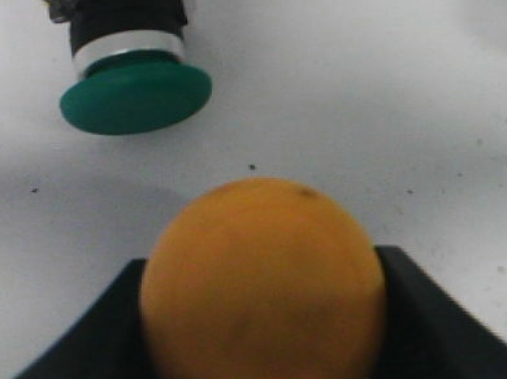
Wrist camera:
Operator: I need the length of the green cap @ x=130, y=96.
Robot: 3.7 cm.
